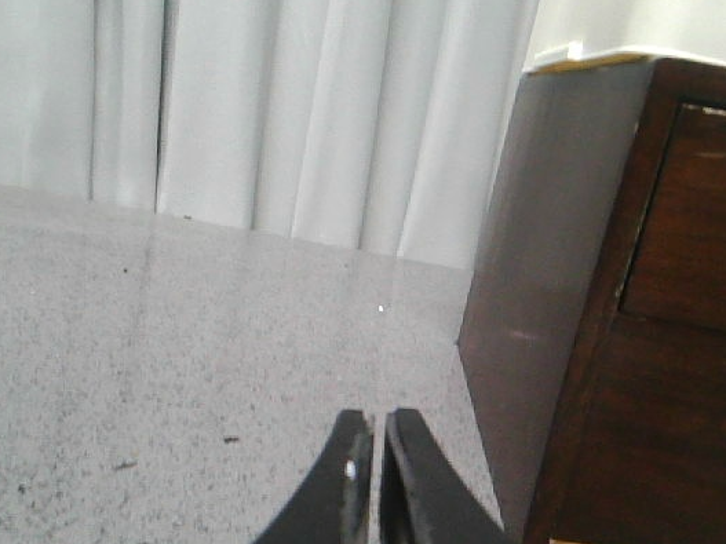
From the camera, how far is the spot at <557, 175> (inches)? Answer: Depth: 12.9 inches.
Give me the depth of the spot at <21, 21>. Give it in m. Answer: The spot at <21, 21> sits about 0.728 metres away.
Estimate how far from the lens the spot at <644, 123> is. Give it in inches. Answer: Around 9.3 inches.
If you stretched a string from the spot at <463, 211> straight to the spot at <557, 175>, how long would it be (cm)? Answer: Straight line: 44.1 centimetres.
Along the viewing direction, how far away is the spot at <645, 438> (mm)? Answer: It's 268 millimetres away.
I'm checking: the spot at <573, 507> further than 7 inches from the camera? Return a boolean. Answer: True
